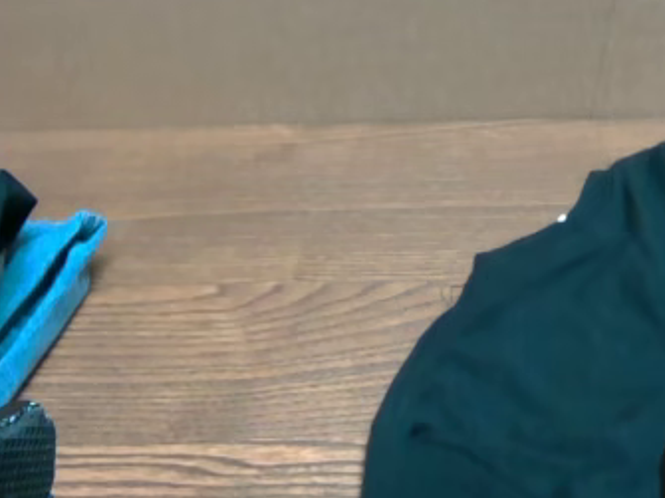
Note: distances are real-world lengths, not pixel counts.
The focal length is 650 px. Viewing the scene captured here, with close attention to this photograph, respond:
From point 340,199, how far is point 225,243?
0.315 feet

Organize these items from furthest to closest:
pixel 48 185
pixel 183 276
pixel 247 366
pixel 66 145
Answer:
pixel 66 145 → pixel 48 185 → pixel 183 276 → pixel 247 366

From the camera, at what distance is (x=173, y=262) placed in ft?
1.42

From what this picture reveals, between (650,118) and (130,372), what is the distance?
20.20 inches

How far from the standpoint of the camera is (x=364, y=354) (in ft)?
1.15

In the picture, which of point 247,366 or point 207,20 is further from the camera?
point 207,20

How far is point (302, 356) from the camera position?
1.155 ft

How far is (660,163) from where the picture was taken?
47.5cm

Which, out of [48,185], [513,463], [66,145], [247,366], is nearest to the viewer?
[513,463]

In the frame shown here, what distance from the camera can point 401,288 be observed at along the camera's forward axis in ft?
1.30

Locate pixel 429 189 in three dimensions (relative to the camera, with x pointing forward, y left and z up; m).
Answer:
(0.498, -0.076, 0.047)

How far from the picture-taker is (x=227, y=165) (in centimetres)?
54.6

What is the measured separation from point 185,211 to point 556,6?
36.3cm

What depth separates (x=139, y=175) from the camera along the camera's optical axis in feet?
1.77

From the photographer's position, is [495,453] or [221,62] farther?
[221,62]

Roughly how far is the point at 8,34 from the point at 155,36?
13.0cm

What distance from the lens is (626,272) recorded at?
38.9 centimetres

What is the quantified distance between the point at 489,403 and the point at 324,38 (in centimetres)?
37.6

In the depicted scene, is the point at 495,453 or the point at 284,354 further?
the point at 284,354

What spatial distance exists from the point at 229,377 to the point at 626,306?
227 mm

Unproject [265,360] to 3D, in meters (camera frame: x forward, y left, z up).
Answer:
(0.352, 0.036, -0.059)

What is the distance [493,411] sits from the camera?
30.7 cm

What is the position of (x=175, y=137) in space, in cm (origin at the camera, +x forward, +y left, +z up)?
(59.8, 14.4, 10.3)
